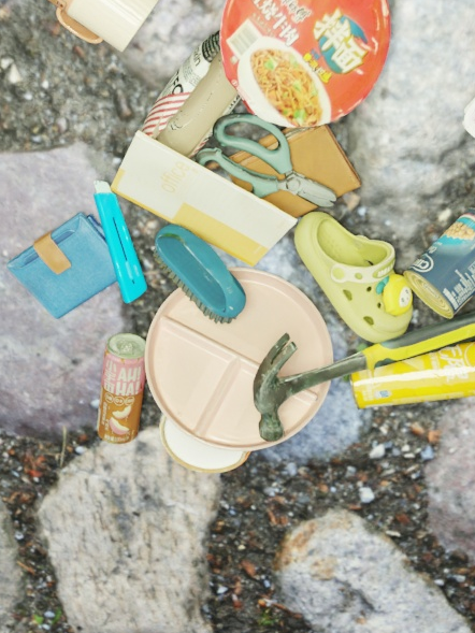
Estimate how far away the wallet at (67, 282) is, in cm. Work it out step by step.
Edge pixels: (21, 284), (101, 228)
Actual size ≈ 12.5 cm
Size in the image = √((101 − 21)² + (284 − 228)²) = 98 px
Focal length ≈ 990 px
Depth = focal length × actual size / size in the image = 990 × 12.5 / 98 = 126.3 cm
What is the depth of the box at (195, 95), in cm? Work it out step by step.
Edge pixels: (220, 32), (143, 133)
Actual size ≈ 14.5 cm
Size in the image = √((220 − 143)² + (133 − 32)²) = 127 px
Depth = focal length × actual size / size in the image = 990 × 14.5 / 127 = 113.0 cm
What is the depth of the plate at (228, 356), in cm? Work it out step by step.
Edge pixels: (144, 359), (334, 359)
Actual size ≈ 23.2 cm
Size in the image = 334 − 144 = 190 px
Depth = focal length × actual size / size in the image = 990 × 23.2 / 190 = 120.9 cm
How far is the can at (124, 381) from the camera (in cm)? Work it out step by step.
Edge pixels: (128, 333), (116, 443)
Actual size ≈ 14.9 cm
Size in the image = √((128 − 116)² + (443 − 333)²) = 111 px
Depth = focal length × actual size / size in the image = 990 × 14.9 / 111 = 132.9 cm
